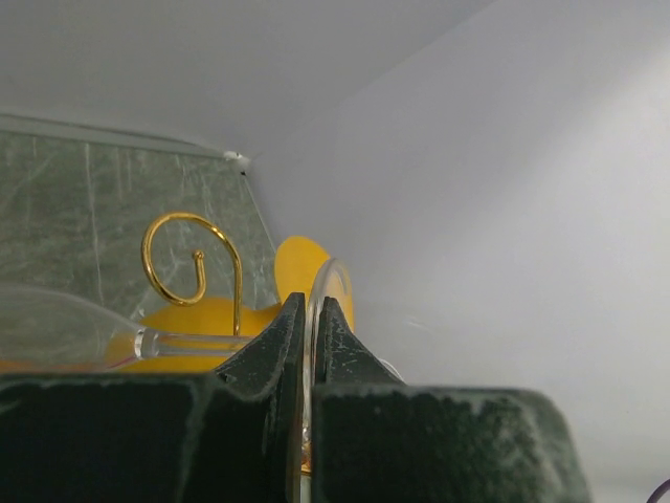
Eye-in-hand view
Query: Please report the distance between the lens and point (507, 228).
A. 0.333 meters
B. 0.710 meters
Result: B.
Query: What is the depth value of point (54, 87)?
A. 0.312 meters
B. 0.493 meters
C. 0.198 meters
D. 0.125 meters
Result: B.
Query: Which of point (548, 265) and point (171, 85) is the camera farther from?
A. point (171, 85)
B. point (548, 265)
Result: B.
Query: Which one is more in the foreground, point (132, 110) or point (496, 333)?
A. point (496, 333)
B. point (132, 110)
Result: B.
